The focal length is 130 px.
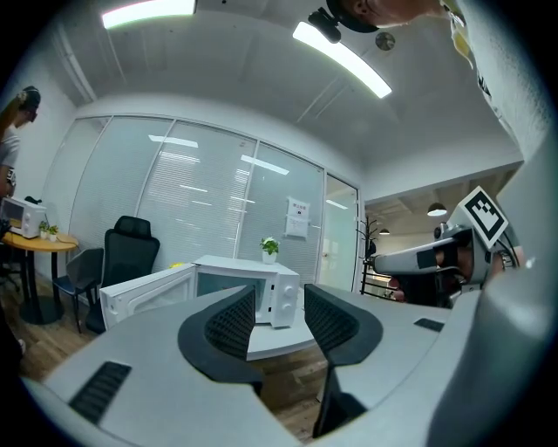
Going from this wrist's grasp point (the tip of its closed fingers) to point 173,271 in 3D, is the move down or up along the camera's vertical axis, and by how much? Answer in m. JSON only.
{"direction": "down", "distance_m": 0.096}

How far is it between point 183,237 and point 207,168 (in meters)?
0.780

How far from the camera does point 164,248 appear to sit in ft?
3.500

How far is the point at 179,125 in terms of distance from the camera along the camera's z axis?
118.9cm

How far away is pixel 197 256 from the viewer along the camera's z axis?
119.9 centimetres

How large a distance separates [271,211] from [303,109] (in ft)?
6.925

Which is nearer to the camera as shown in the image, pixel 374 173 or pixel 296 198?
pixel 296 198

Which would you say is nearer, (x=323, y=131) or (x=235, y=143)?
(x=235, y=143)

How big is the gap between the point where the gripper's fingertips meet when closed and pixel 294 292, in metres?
0.503

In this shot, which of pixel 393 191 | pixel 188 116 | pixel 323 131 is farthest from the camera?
pixel 323 131

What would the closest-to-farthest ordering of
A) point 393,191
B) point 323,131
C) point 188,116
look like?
point 188,116 < point 393,191 < point 323,131

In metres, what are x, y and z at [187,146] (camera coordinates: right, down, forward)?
(-1.053, -0.881, 1.235)

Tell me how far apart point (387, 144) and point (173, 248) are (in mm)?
3896

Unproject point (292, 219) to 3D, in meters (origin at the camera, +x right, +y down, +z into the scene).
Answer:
(0.181, -0.029, 1.678)

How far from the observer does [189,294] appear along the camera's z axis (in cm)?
40.8

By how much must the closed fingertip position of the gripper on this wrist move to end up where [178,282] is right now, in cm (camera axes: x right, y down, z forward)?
(-31.5, 13.3, 21.7)

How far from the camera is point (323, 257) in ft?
6.134

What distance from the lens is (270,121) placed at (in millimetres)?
1723

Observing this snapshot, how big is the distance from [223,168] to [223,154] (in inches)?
7.98

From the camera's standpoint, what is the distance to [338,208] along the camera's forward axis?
213.2 centimetres

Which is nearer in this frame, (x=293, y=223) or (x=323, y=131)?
(x=293, y=223)

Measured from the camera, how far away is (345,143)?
7.924ft

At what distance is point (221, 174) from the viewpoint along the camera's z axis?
137.7 centimetres

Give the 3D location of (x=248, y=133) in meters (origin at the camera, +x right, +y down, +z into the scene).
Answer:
(-0.396, -1.196, 1.560)

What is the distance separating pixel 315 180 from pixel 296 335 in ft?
6.272

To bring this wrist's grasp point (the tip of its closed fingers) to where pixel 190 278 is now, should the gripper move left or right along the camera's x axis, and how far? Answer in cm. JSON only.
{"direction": "left", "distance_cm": 33.0}

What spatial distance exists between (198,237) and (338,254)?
2.021 m
